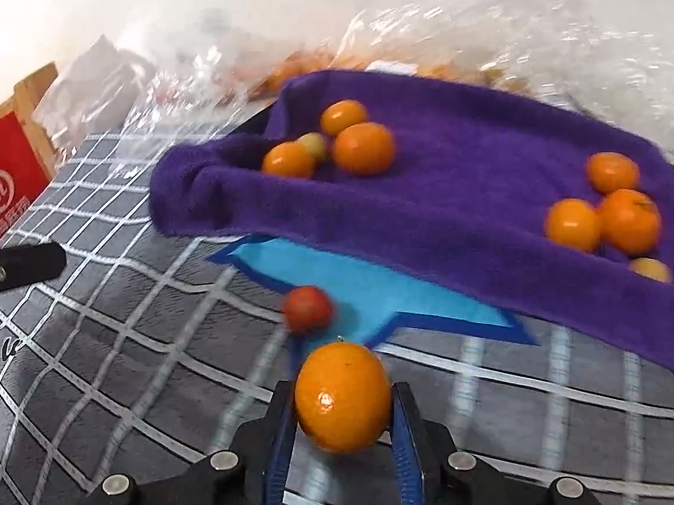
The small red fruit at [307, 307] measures 2.1 cm across.
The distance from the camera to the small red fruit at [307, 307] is 15.2 cm.
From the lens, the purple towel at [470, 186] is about 21.9 cm away.
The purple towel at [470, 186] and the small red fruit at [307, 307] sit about 14.2 cm from each other.
